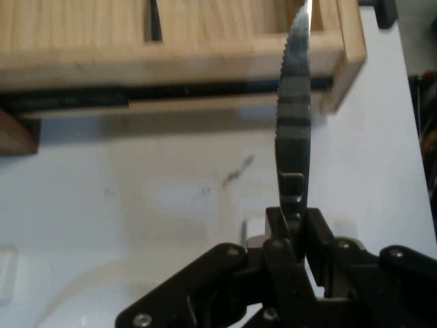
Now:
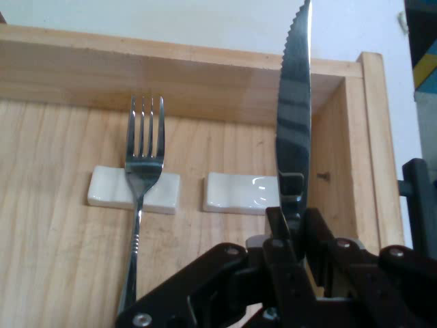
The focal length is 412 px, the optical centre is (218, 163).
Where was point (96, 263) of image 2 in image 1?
out of view
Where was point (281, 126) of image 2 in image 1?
moved
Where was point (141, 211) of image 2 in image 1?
out of view
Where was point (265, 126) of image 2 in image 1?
out of view
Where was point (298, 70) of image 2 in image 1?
moved
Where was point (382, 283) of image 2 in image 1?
on the gripper
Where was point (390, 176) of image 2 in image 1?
out of view
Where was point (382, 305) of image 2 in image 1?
on the gripper
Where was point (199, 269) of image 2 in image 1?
on the gripper
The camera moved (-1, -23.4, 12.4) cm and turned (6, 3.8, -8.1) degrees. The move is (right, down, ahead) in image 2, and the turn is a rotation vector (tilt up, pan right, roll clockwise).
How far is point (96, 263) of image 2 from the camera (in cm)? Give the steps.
Match in image 1: out of view, so can't triangulate
Depth: about 34.1 cm
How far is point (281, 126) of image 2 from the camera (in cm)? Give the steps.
Match in image 1: it moved, so can't triangulate
Depth: about 17.7 cm
